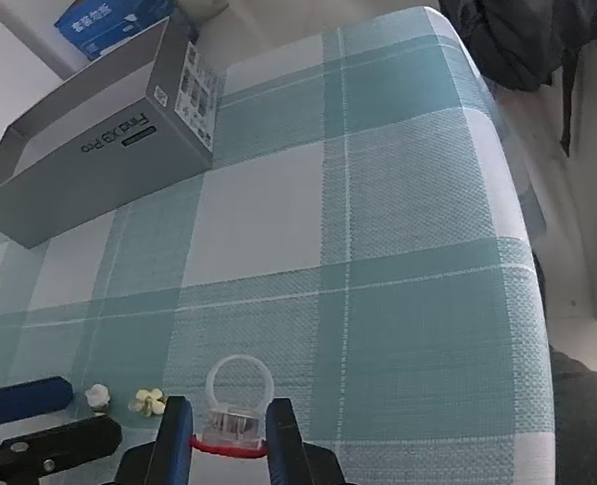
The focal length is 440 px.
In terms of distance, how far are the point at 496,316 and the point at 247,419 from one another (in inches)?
3.60

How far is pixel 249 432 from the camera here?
0.361 feet

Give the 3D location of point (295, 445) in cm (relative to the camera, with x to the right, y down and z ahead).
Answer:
(0.0, 4.6, 9.1)

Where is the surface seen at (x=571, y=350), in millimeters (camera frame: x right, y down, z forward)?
(370, 127, 485)

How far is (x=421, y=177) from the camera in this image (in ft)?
0.605

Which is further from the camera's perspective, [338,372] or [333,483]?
[338,372]

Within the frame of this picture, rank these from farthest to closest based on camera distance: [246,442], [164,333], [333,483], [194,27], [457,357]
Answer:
[194,27] → [164,333] → [457,357] → [246,442] → [333,483]

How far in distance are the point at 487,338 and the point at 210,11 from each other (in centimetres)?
163.1

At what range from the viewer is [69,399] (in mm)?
197

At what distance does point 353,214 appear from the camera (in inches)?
7.48

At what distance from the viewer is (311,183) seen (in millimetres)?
210

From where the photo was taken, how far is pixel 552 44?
1.093ft

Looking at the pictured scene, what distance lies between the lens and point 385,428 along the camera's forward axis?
0.136 metres

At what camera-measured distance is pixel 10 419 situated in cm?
17.0

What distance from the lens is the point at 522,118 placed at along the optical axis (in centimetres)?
69.4

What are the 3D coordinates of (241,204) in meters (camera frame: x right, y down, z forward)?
(-0.029, -0.020, 0.223)

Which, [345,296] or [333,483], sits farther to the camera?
[345,296]

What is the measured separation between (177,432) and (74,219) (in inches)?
9.18

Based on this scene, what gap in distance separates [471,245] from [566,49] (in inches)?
13.97

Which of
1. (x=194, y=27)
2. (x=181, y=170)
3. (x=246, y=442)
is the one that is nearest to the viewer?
(x=246, y=442)

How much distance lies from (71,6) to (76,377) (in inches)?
58.92

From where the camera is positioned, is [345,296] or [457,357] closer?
[457,357]

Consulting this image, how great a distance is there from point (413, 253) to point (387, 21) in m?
0.176
